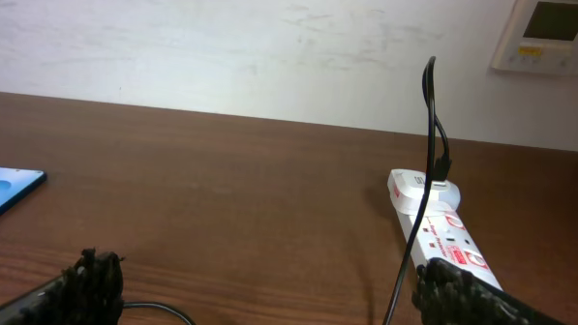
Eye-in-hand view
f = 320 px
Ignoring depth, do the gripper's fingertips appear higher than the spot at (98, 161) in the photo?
No.
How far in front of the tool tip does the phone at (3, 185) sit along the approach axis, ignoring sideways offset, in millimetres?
In the pointing direction, the distance still to close between the jaws and the phone at (3, 185) is 250 mm.
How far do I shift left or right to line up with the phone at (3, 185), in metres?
Seen from the wrist camera, the phone at (3, 185) is offset from the fingertips by 0.327 m to the left.
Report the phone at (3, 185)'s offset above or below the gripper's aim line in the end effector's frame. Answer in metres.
The TCP, moving up or down in the gripper's frame to center on the phone at (3, 185), needs to go 0.116 m down.
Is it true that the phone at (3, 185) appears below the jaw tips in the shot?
No.
